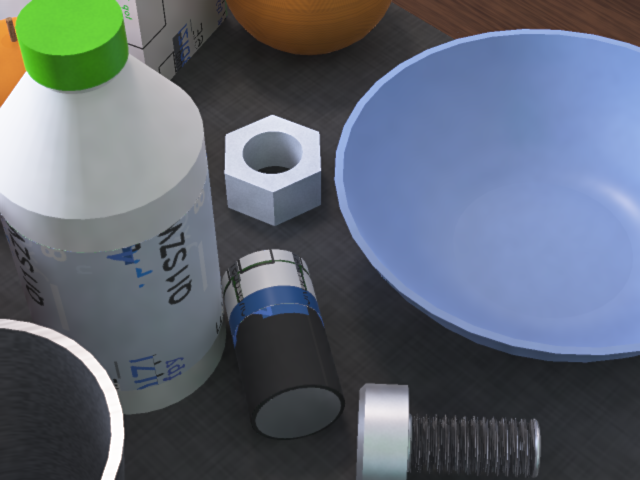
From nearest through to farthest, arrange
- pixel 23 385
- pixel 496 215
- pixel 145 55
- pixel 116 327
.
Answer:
1. pixel 23 385
2. pixel 116 327
3. pixel 496 215
4. pixel 145 55

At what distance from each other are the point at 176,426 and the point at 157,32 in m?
0.183

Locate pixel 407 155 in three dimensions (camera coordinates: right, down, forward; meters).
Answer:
(0.035, -0.034, 0.480)

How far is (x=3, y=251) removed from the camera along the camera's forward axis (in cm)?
47.5

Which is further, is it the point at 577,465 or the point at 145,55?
the point at 145,55

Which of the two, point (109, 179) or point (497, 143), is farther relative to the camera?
point (497, 143)

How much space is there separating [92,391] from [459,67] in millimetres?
234

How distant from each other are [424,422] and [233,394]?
0.077m

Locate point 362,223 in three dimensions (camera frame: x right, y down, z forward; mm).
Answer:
(16, -6, 437)

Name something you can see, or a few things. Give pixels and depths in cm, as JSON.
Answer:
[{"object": "nut", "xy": [268, 151], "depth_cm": 49.9}, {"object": "bolt", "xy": [437, 442], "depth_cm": 38.8}]

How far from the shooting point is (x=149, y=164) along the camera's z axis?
0.349 meters

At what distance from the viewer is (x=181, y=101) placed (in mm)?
367

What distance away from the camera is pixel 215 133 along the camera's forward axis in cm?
51.9

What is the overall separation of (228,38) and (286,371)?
217 millimetres

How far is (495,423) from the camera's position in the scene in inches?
15.45

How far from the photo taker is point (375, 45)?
0.557 meters

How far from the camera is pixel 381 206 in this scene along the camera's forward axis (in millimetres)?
460

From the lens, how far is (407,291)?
1.317ft
